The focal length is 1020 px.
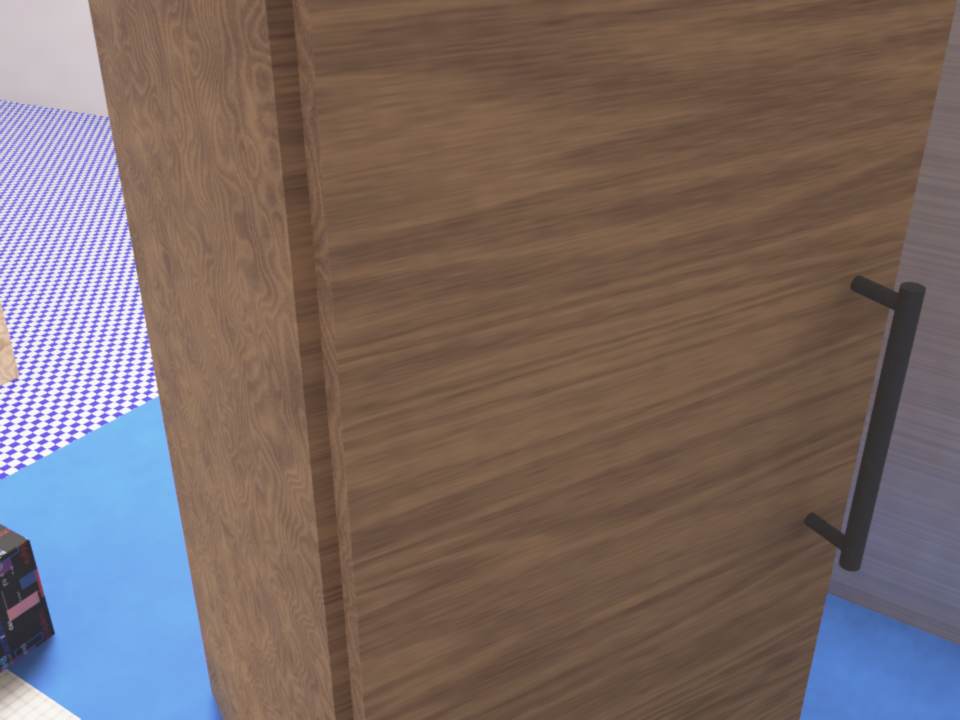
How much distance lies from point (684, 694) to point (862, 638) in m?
0.338

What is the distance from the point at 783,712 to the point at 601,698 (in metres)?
0.173

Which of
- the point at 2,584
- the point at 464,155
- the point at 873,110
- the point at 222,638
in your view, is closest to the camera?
the point at 464,155

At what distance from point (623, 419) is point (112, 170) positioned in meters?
3.726

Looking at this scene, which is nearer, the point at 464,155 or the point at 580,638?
the point at 464,155

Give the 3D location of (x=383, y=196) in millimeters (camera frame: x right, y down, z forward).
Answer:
(-31, -53, 331)

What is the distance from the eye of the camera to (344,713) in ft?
1.469

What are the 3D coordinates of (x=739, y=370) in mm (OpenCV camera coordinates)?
(119, 5, 464)

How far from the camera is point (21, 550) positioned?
780mm

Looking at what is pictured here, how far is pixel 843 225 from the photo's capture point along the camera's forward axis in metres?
0.458

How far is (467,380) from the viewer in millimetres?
383

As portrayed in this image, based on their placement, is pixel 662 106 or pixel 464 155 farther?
pixel 662 106

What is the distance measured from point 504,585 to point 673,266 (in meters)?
0.156

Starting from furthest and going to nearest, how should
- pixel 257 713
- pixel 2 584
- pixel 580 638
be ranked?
pixel 2 584
pixel 257 713
pixel 580 638

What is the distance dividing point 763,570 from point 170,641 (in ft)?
1.656

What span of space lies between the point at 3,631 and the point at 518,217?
0.628 meters

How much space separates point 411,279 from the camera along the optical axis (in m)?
0.351

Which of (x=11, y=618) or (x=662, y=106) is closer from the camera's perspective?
(x=662, y=106)

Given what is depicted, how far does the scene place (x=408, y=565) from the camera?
1.340 feet

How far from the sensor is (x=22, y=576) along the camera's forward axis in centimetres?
78.8

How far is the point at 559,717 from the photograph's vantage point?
19.99 inches

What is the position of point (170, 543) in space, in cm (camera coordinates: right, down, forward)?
(-28.5, 16.9, 93.4)

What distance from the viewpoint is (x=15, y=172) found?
3775 mm
